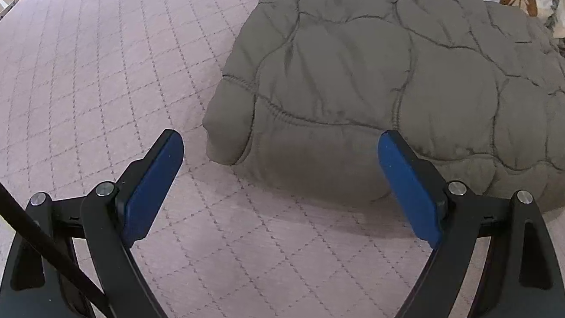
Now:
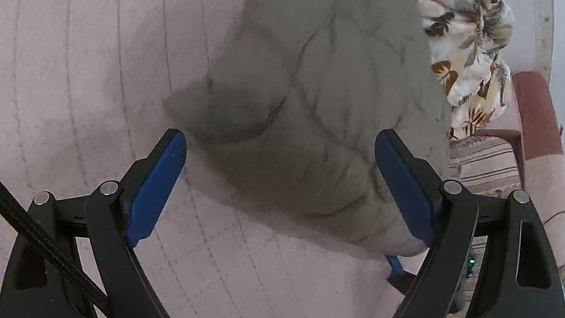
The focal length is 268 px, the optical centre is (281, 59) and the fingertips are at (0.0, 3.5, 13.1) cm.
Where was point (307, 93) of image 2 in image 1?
[271, 98]
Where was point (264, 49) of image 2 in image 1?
[230, 86]
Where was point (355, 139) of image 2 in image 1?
[341, 115]
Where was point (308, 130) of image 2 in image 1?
[283, 125]
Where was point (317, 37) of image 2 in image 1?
[274, 56]
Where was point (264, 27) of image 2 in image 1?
[228, 73]
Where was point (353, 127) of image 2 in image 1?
[333, 107]
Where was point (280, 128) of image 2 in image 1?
[261, 133]
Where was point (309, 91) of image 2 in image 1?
[272, 96]
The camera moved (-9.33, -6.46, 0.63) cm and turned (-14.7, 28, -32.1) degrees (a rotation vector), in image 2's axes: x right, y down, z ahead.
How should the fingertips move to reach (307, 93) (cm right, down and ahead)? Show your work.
Same point in image 1: (271, 98)
Lens distortion: small
Corrected for the turn = (271, 98) rotated by (14.7, -28, 32.1) degrees = (129, -22)
Disparity in x = 129 − 307 = -178 px
Pixels from centre = 129 − 281 = -152 px
Depth = (focal length × move right − pixels from centre × move ahead) / disparity = (268 × (-9.33) − (-152) × 0.63) / (-178) = (-2500.44 − (-95.76)) / (-178) = -2404.68 / (-178) = 13.5 cm
Right of the camera = (x − centre x) × depth / focal length = (307 − 281) × 13.5 / 268 = 1.3 cm
Down from the camera = (y − centre y) × depth / focal length = (93 − 59) × 13.5 / 268 = 1.7 cm
Offset = (right, down, depth) − fingertips = (1.3, 1.7, 13.5) − (0.0, 3.5, 13.1) = (1.3, -1.8, 0.4) cm
Is that point where the fingertips would close? maybe
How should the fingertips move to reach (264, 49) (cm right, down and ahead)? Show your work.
Same point in image 1: (230, 86)
Lens distortion: small
Corrected for the turn = (230, 86) rotated by (14.7, -28, 32.1) degrees = (83, -68)
Disparity in x = 83 − 264 = -181 px
Pixels from centre = 83 − 281 = -198 px
Depth = (focal length × move right − pixels from centre × move ahead) / disparity = (268 × (-9.33) − (-198) × 0.63) / (-181) = (-2500.44 − (-124.74)) / (-181) = -2375.7 / (-181) = 13.1 cm
Right of the camera = (x − centre x) × depth / focal length = (264 − 281) × 13.1 / 268 = -0.8 cm
Down from the camera = (y − centre y) × depth / focal length = (49 − 59) × 13.1 / 268 = -0.5 cm
Offset = (right, down, depth) − fingertips = (-0.8, -0.5, 13.1) − (0.0, 3.5, 13.1) = (-0.8, -4.0, 0.0) cm
Is that point where the fingertips would close? no
